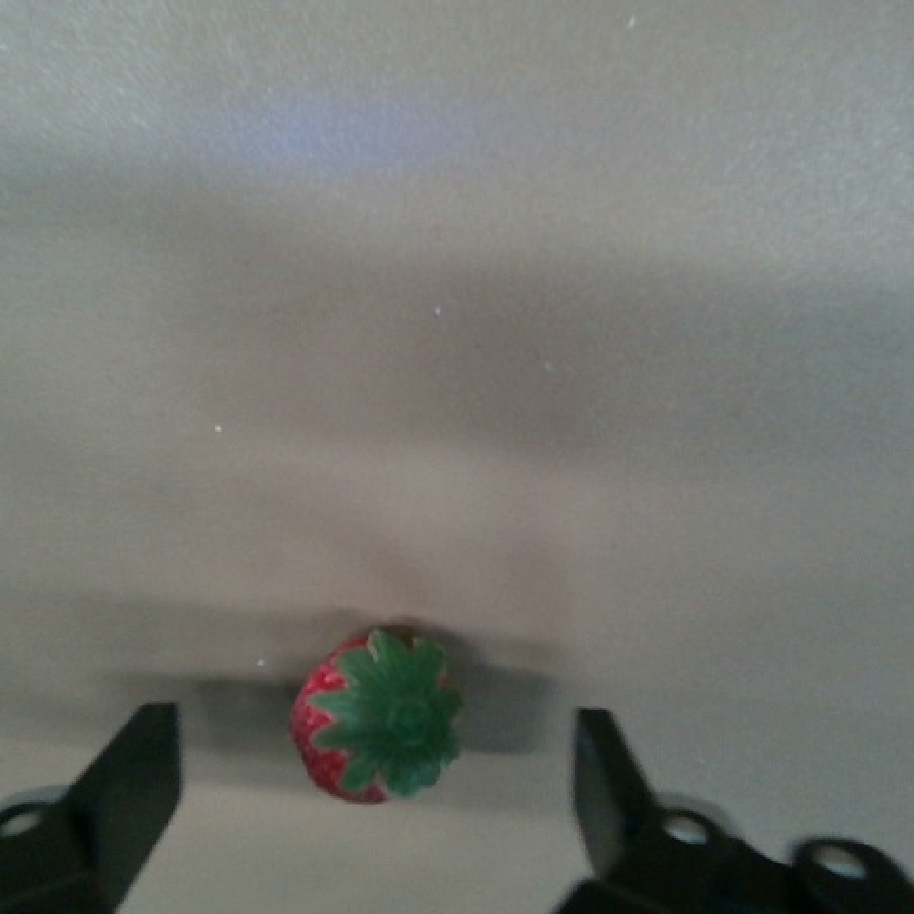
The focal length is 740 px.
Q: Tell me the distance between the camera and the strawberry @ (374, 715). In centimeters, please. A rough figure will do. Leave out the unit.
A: 14
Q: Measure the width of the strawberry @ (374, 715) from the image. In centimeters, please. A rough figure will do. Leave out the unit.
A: 3
